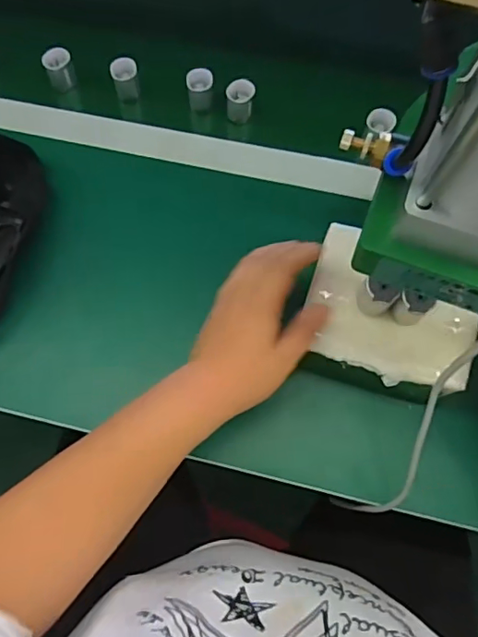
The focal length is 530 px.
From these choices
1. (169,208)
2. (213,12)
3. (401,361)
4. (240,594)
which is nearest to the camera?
(240,594)

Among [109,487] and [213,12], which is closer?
[109,487]

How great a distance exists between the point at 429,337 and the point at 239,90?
13.38 inches

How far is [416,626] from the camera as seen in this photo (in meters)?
0.379

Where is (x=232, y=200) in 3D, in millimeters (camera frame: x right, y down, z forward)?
(-8, -132, 590)

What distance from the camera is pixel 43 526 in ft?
1.199

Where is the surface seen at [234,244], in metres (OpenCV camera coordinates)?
(-0.005, -0.085, 0.602)

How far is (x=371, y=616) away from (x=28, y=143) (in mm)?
514

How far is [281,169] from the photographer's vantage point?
1.983ft

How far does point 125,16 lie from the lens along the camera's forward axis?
2.476 ft

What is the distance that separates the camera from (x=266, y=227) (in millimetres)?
604

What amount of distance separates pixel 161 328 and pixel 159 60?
1.453ft

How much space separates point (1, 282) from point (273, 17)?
0.552m

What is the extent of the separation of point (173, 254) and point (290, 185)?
15.3 centimetres

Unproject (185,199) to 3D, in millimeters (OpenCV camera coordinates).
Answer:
(-59, -131, 577)

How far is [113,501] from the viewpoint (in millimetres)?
393

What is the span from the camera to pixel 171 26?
762 millimetres

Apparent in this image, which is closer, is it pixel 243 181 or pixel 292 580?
pixel 292 580

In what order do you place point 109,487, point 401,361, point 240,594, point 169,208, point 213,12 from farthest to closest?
point 213,12 → point 169,208 → point 401,361 → point 109,487 → point 240,594

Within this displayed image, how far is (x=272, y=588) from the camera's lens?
0.361 metres

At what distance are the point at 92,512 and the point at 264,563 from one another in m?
0.135

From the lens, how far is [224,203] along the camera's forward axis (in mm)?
590

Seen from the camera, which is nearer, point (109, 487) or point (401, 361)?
point (109, 487)
